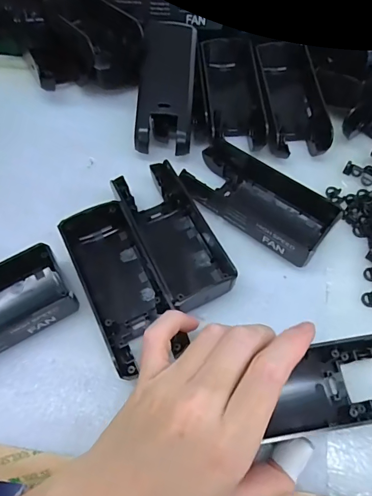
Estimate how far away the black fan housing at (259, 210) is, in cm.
26.9
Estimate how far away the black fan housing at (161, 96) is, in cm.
29.9
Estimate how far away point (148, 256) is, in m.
0.244
